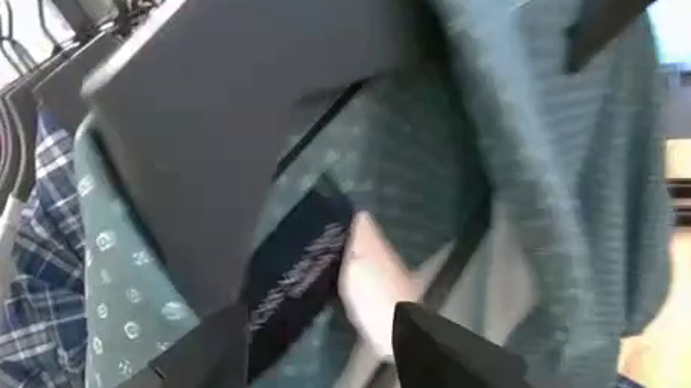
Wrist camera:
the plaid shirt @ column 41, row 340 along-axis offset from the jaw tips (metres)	0.183
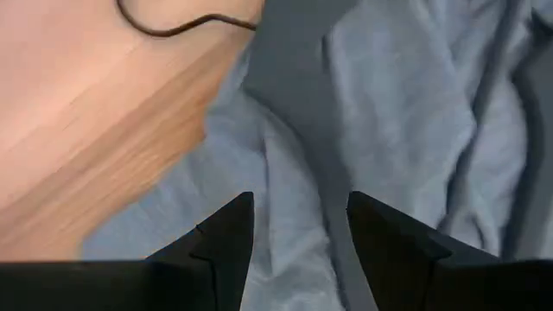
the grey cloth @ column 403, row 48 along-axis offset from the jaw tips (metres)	0.086
